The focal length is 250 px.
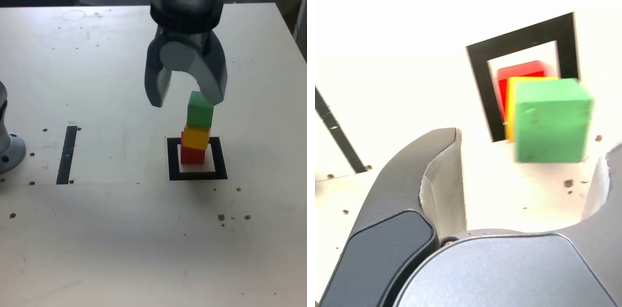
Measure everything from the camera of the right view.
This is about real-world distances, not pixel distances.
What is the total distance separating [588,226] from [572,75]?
21.1cm

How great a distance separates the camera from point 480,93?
258 mm

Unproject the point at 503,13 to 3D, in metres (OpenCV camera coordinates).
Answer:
(0.031, -0.122, 0.219)

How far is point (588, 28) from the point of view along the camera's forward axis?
0.22 metres

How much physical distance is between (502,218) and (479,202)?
0.04m

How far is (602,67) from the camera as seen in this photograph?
0.23 meters

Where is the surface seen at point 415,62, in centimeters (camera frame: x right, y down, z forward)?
(-5.3, -9.1, 24.7)

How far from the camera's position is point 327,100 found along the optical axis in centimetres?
27.7

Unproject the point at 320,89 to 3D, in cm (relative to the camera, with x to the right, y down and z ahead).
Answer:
(-16.6, -7.2, 27.1)

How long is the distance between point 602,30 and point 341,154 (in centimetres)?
31.4

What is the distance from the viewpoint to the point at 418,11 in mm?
223

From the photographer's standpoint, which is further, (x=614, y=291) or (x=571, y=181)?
(x=571, y=181)

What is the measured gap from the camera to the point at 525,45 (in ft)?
0.76

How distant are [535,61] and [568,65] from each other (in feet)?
0.10

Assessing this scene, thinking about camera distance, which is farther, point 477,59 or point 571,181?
point 571,181

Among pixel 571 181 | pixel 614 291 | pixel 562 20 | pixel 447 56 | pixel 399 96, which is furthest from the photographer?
pixel 571 181

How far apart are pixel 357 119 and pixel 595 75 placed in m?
0.26

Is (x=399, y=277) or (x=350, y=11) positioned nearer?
(x=399, y=277)

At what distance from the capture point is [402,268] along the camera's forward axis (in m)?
0.06

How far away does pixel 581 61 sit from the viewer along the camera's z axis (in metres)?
0.23

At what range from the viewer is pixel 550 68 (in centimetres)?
24.0

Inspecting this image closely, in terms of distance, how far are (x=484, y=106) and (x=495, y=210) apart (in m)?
0.15

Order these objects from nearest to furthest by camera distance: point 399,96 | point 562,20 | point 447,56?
point 562,20
point 447,56
point 399,96
